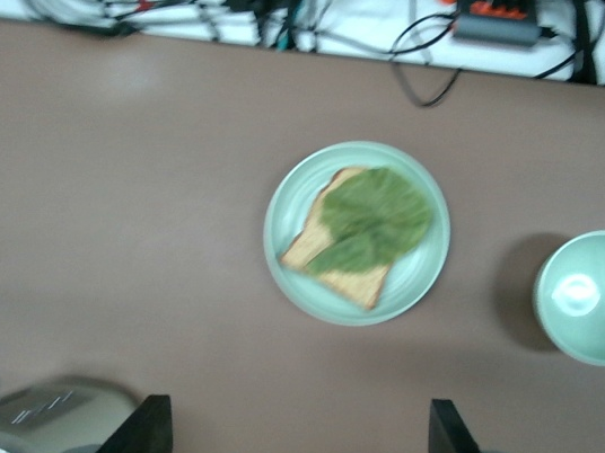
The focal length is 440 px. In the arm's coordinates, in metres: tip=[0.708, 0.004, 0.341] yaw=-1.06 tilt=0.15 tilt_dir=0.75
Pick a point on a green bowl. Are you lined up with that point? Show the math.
Green bowl: at (604, 294)
Spot straight below the gripper: (331, 328)
Gap right in the image ≈ 0.301 m
Gap up in the image ≈ 0.033 m
Image right, in the arm's axes = (cos(yaw), sin(yaw)) = (cos(-1.06), sin(-1.06)) = (0.489, -0.872)
Image up, in the arm's axes = (-sin(yaw), cos(yaw)) = (0.872, 0.489)
Move = gap right × image right + gap up × image up = 0.301 × (0.489, -0.872) + 0.033 × (0.872, 0.489) = (0.176, -0.246) m
Goal = tip + move = (0.708, 0.004) + (0.176, -0.246) = (0.884, -0.242) m
Length of the move = √(0.176² + (-0.246)²) = 0.302 m
Lined up (within 0.02 m)? 0.302 ≥ 0.02, so no
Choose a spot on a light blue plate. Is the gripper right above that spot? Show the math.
Light blue plate: at (413, 274)
Spot straight below the gripper: (331, 328)
Gap right in the image ≈ 0.093 m
Gap up in the image ≈ 0.060 m
Image right, in the arm's axes = (cos(yaw), sin(yaw)) = (cos(-1.06), sin(-1.06)) = (0.489, -0.872)
Image up, in the arm's axes = (-sin(yaw), cos(yaw)) = (0.872, 0.489)
Move = gap right × image right + gap up × image up = 0.093 × (0.489, -0.872) + 0.060 × (0.872, 0.489) = (0.098, -0.052) m
Goal = tip + move = (0.708, 0.004) + (0.098, -0.052) = (0.806, -0.048) m
Length of the move = √(0.098² + (-0.052)²) = 0.111 m
Lined up (within 0.02 m)? 0.111 ≥ 0.02, so no
